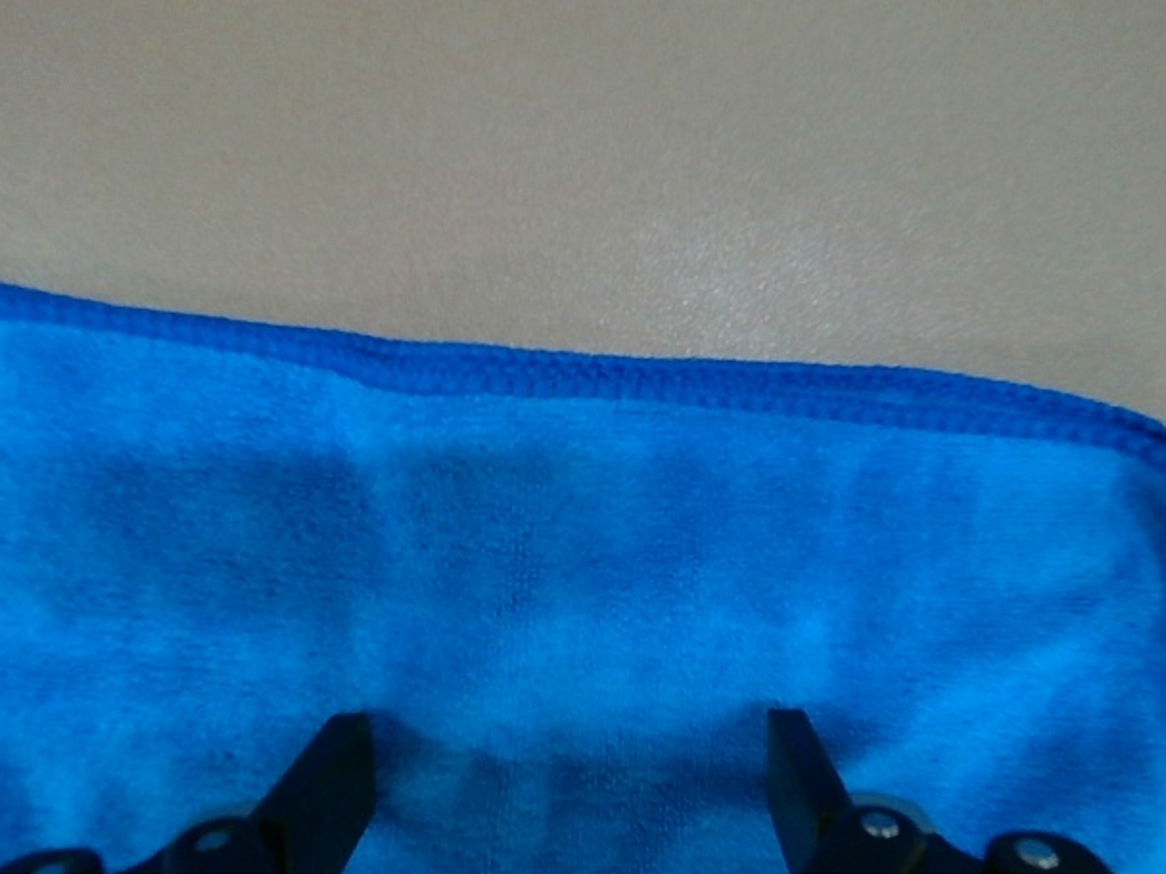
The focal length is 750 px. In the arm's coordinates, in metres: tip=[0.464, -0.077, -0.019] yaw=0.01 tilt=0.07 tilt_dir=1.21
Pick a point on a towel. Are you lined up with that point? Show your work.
Towel: pixel (614, 556)
Spot straight below the gripper: (569, 733)
Gap right in the image ≈ 0.010 m
Gap up in the image ≈ 0.043 m
Image right, in the arm's axes = (cos(yaw), sin(yaw)) = (cos(0.01), sin(0.01)) = (1.000, 0.010)
Image up, in the arm's axes = (-sin(yaw), cos(yaw)) = (-0.010, 1.000)
Move = gap right * image right + gap up * image up = 0.010 * (1.000, 0.010) + 0.043 * (-0.010, 1.000) = (0.010, 0.043) m
New position = tip + move = (0.464, -0.077) + (0.010, 0.043) = (0.474, -0.034) m
Distance to move = sqrt(0.010^2 + 0.043^2) = 0.044 m
Lined up (within 0.02 m)? 0.044 >= 0.02, so no
